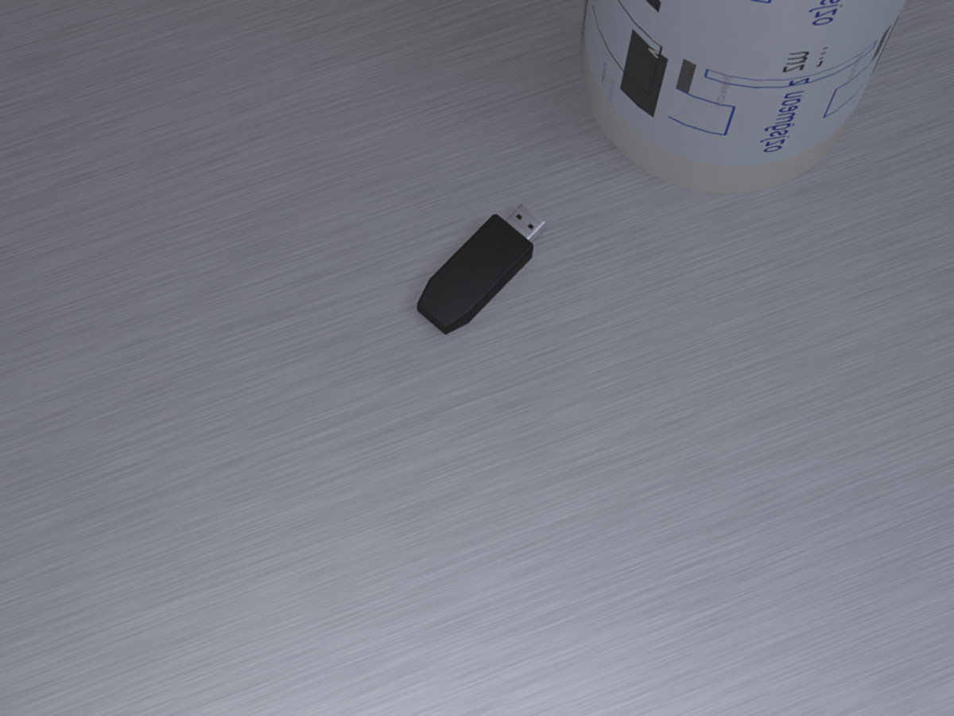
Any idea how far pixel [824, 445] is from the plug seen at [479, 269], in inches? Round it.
3 inches.

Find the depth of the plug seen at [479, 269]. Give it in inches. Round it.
18 inches.

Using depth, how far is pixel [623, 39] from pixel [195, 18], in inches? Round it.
4 inches.

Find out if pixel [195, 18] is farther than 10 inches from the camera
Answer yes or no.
Yes.

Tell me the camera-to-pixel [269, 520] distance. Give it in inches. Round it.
17 inches.

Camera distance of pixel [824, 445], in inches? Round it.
17 inches.

